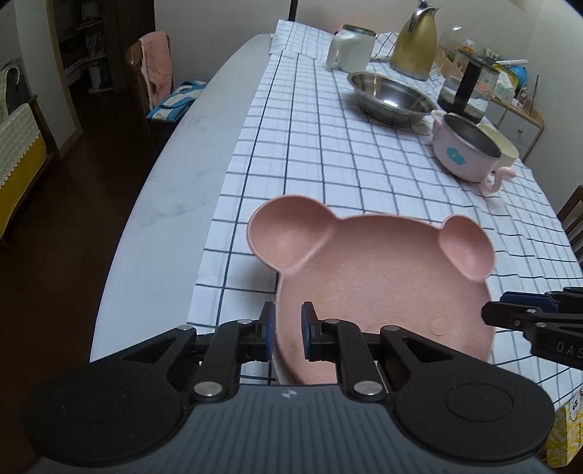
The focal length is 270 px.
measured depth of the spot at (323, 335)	104 millimetres
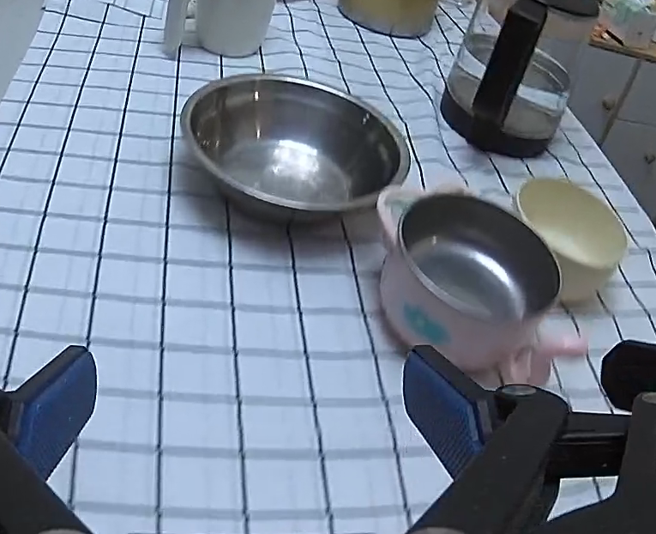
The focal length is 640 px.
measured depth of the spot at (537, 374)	401 millimetres
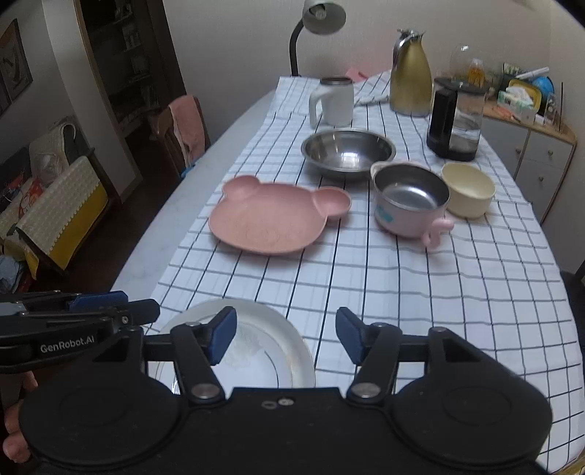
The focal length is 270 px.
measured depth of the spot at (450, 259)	354 millimetres
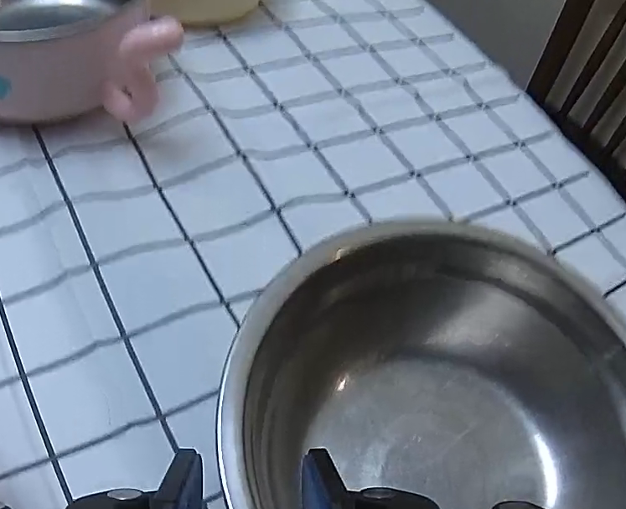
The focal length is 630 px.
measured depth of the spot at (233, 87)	368 millimetres
